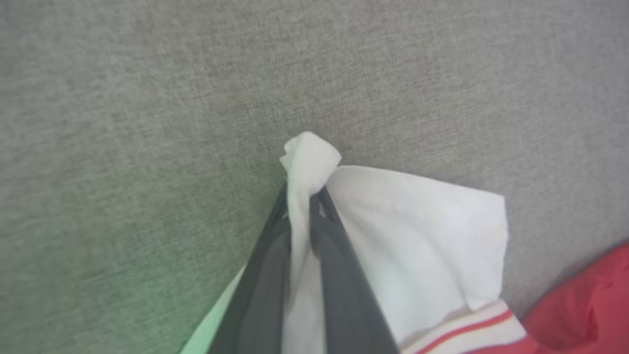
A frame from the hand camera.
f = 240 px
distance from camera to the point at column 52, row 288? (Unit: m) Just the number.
0.078
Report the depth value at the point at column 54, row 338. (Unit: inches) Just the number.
3.1
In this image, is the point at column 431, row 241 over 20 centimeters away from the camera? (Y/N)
N
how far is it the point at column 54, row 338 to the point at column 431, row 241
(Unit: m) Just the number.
0.152
